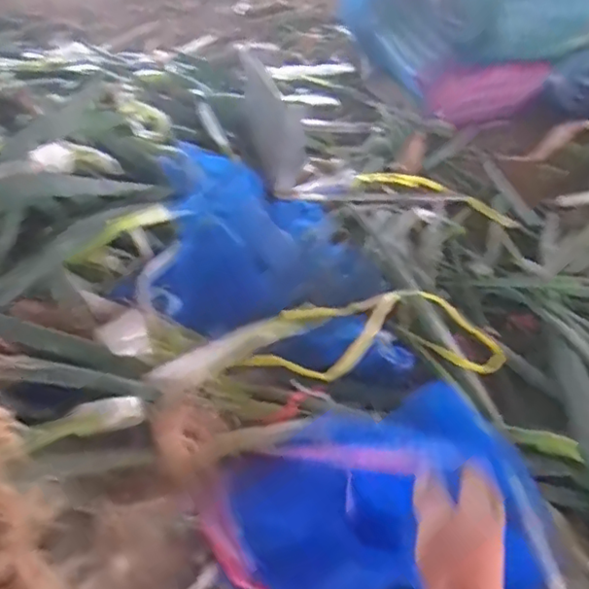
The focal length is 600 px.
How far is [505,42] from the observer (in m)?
1.287

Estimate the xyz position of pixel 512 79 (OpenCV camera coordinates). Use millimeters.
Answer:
(479, -473, 1314)

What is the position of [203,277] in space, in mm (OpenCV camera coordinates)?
(-136, -25, 897)

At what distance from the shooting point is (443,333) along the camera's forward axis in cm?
84.3

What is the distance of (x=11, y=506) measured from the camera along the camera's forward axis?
1.147 ft

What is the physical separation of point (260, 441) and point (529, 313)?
1.499 feet

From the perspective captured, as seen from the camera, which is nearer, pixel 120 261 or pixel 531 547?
pixel 531 547

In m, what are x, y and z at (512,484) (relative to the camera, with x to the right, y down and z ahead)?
(0.248, 0.216, 0.682)

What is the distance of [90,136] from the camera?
1055 mm

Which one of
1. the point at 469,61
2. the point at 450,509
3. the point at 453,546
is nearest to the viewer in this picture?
the point at 453,546

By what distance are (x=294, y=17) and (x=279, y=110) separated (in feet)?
2.736

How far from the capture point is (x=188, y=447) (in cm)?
68.0

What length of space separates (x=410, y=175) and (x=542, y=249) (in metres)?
0.303

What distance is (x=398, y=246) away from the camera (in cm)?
93.6

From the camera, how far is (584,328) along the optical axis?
2.829 feet

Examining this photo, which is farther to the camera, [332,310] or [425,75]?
[425,75]

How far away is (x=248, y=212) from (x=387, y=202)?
27.2 centimetres

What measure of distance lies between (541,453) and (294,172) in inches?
23.56

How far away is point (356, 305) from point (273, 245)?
172 millimetres

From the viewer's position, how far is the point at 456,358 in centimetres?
79.1

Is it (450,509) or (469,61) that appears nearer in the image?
(450,509)

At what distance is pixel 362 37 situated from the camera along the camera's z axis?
1.782m

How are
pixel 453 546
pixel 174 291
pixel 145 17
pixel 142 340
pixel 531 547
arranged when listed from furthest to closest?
1. pixel 145 17
2. pixel 174 291
3. pixel 142 340
4. pixel 531 547
5. pixel 453 546
